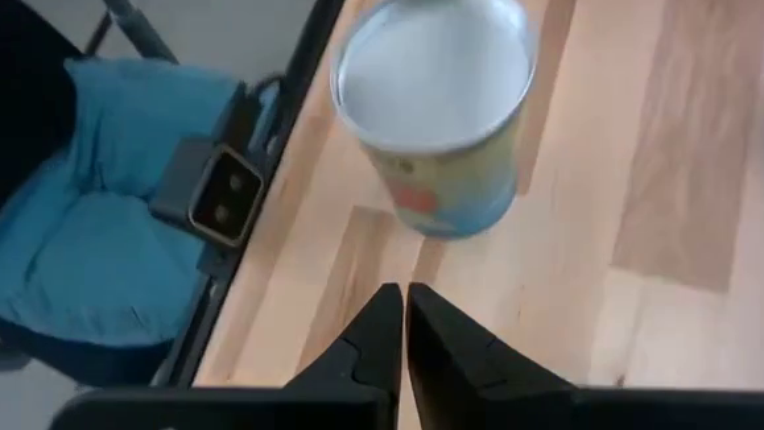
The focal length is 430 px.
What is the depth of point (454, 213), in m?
0.185
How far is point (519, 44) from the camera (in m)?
0.132
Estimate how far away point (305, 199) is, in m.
0.245
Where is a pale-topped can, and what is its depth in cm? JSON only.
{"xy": [432, 96], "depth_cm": 13.7}
